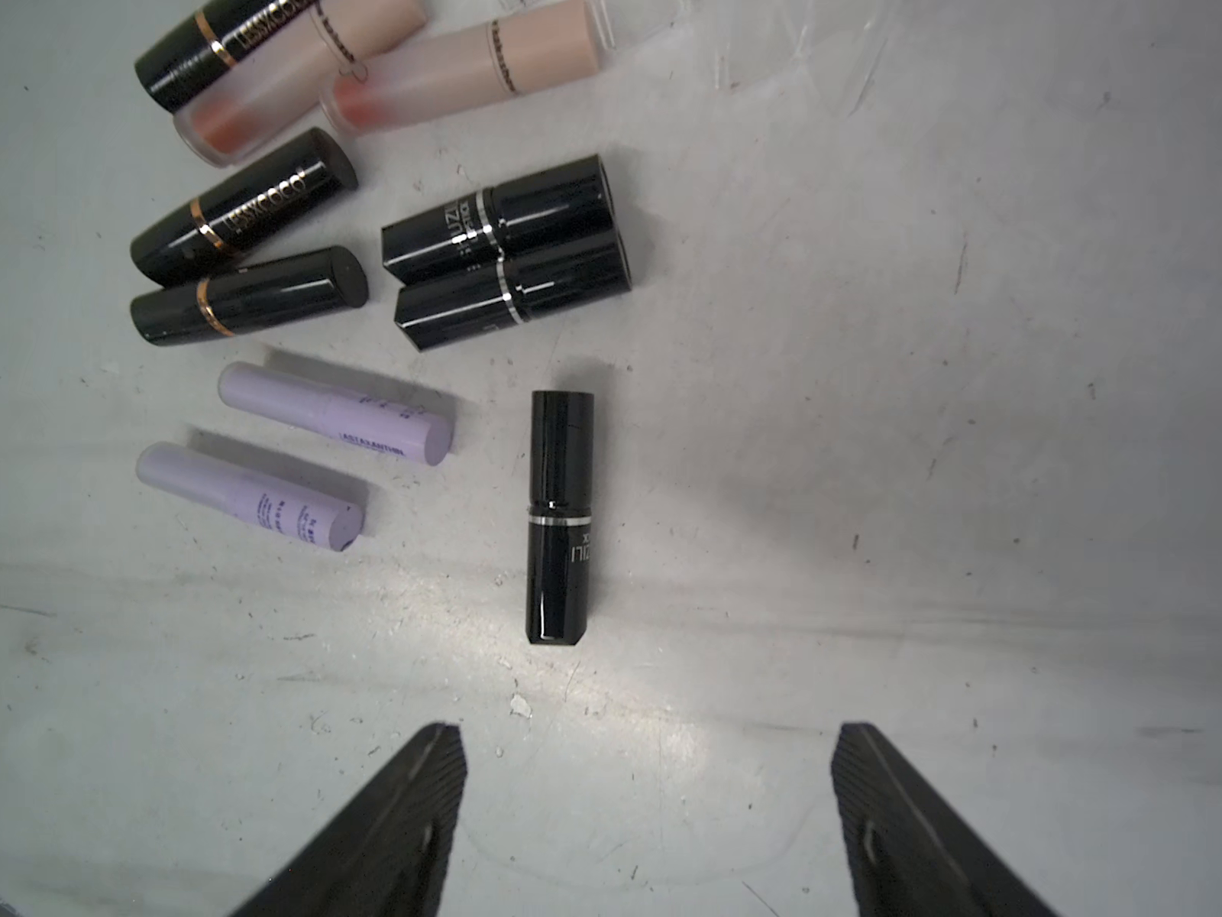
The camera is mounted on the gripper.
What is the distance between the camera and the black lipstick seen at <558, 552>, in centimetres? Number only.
16.0
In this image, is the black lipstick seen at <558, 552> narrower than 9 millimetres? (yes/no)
no
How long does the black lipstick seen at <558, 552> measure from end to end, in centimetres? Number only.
7.4
